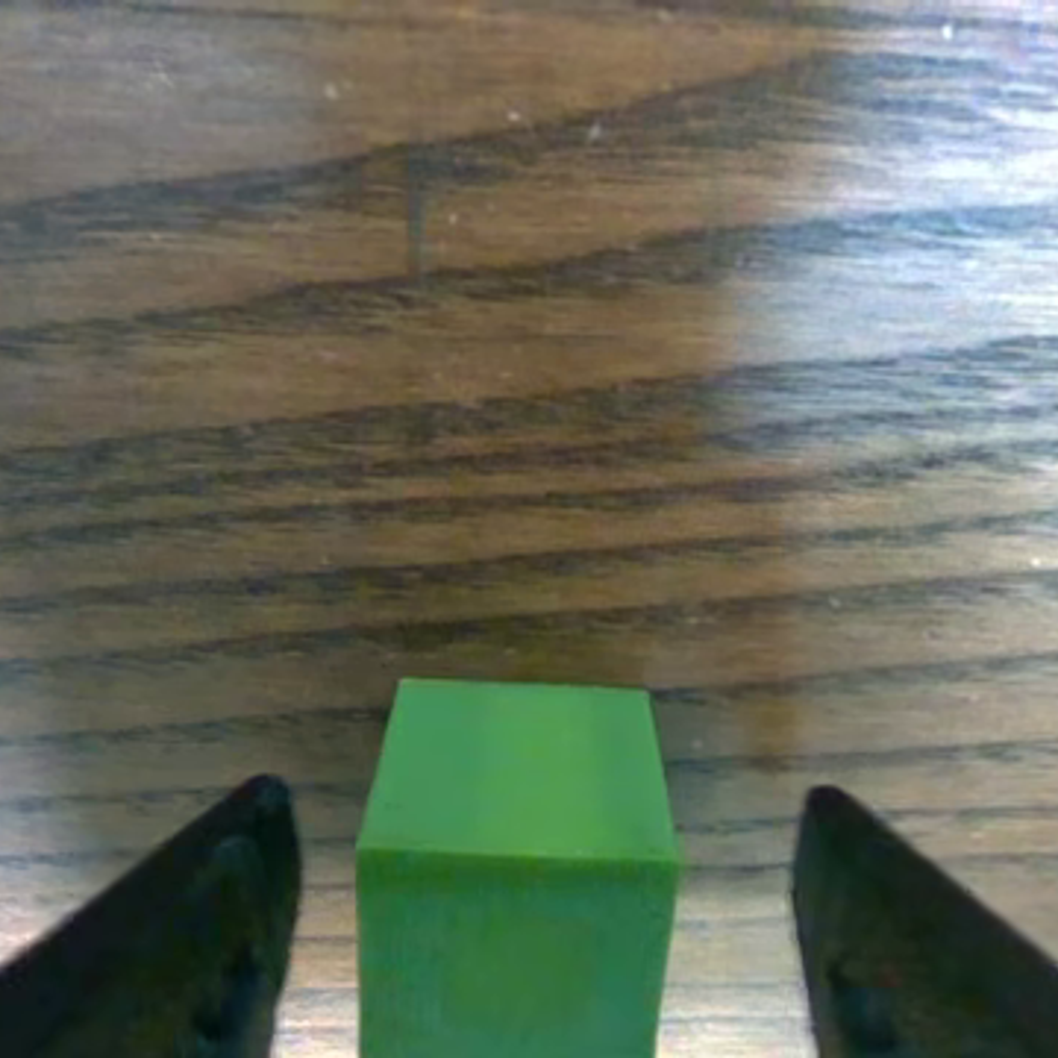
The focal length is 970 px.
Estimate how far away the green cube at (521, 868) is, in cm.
7.6
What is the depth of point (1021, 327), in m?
0.087
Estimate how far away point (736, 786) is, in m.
0.105
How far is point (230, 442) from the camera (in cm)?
9.0
